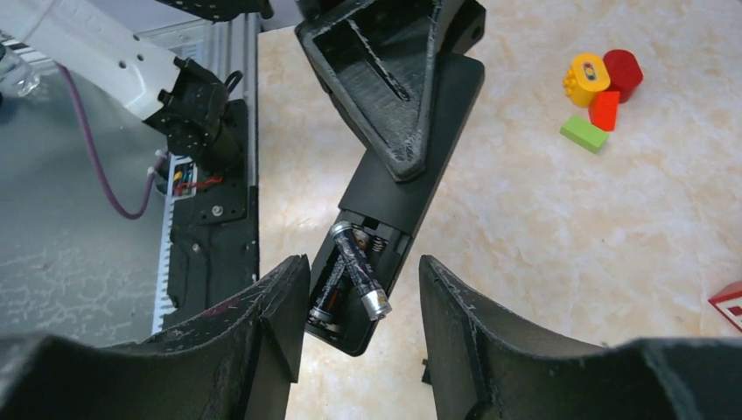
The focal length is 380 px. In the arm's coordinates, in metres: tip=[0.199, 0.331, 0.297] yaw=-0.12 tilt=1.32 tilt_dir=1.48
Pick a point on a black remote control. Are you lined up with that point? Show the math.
Black remote control: at (391, 202)
Going straight down, the gripper lands at: (362, 268)
Offset right in the image: about 0.012 m
Offset up in the image: about 0.030 m
Image right, in the arm's axes = (cos(yaw), sin(yaw)) = (cos(-0.12), sin(-0.12)) = (0.993, -0.120)
Image up, in the arm's axes = (-sin(yaw), cos(yaw)) = (0.120, 0.993)
Move = offset right * image right + offset up * image up = 0.012 * (0.993, -0.120) + 0.030 * (0.120, 0.993) = (0.016, 0.028) m
New position = tip + move = (0.199, 0.331) + (0.016, 0.028) = (0.215, 0.359) m
Length of the move = sqrt(0.016^2 + 0.028^2) = 0.032 m
Lined up (within 0.02 m)? 0.032 >= 0.02, so no
